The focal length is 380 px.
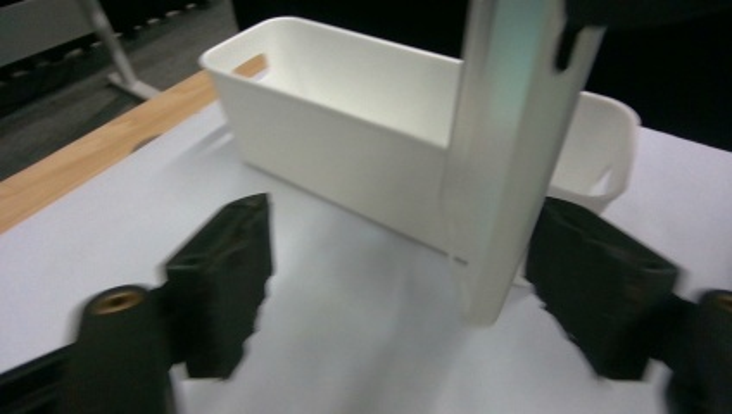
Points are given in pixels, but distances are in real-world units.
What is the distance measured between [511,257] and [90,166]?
407mm

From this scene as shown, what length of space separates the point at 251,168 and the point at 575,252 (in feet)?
0.946

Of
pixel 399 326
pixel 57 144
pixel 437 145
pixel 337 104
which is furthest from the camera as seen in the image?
pixel 57 144

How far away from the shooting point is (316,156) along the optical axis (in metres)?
0.261

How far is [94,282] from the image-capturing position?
0.825 ft

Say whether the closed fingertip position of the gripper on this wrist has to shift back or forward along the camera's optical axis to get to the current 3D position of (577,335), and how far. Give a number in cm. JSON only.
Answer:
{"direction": "back", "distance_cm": 3.3}

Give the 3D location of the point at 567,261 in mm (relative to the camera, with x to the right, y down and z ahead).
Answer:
(45, 12, 84)

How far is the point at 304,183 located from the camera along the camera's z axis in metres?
0.295

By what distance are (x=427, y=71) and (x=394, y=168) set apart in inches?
3.69

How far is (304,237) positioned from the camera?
0.907 ft

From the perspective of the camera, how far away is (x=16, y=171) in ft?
4.162

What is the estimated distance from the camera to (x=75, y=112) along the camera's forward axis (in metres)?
1.492

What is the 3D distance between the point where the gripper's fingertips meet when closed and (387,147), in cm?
11.3

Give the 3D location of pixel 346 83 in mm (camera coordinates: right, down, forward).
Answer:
(-17, -106, 319)

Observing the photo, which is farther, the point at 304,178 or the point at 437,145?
the point at 304,178

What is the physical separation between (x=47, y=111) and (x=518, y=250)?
1965 millimetres

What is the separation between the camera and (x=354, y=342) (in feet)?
0.735

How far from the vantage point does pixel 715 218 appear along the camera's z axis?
0.287 meters

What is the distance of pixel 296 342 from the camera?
22.4 centimetres

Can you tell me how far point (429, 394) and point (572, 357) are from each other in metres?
0.088

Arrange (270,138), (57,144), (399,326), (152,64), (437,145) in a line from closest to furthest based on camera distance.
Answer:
1. (437,145)
2. (399,326)
3. (270,138)
4. (57,144)
5. (152,64)

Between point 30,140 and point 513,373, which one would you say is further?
point 30,140

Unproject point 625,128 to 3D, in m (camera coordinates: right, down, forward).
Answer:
(0.148, -0.045, 0.212)

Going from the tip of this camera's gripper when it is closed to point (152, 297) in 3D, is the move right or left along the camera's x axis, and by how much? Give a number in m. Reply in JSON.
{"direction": "left", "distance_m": 0.047}

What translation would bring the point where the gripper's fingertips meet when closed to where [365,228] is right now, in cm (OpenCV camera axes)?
(-1.0, 0.8, 16.7)

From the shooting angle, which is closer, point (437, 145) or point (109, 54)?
point (437, 145)

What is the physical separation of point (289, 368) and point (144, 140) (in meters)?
0.303
